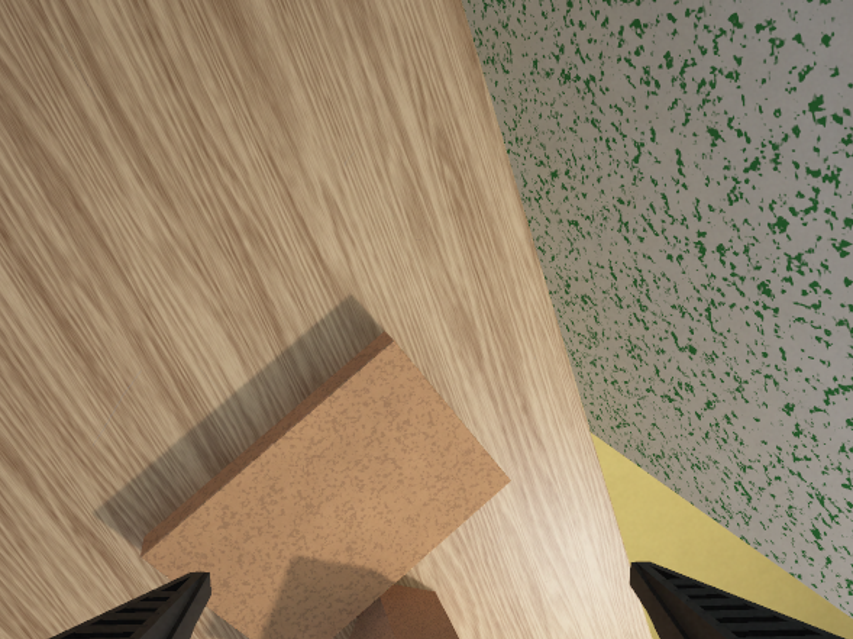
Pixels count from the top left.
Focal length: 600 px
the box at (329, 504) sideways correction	Left: 56 millimeters
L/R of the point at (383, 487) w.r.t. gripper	Left
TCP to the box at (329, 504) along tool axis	272 millimeters
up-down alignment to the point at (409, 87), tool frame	Up: 170 millimeters
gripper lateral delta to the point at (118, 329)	Left: 182 millimeters
